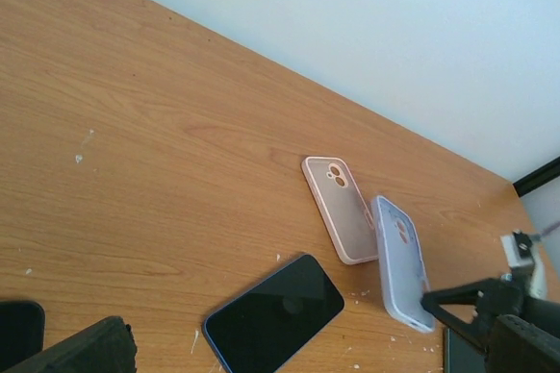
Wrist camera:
remaining gripper advance to the phone at pixel (x=264, y=326)?
(1) 18.6 centimetres
(2) 29.0 centimetres
1

Which side of the fingers is the phone at pixel (x=264, y=326) on, and how far over?
(1) left 4.0 centimetres
(2) right 4.0 centimetres
1

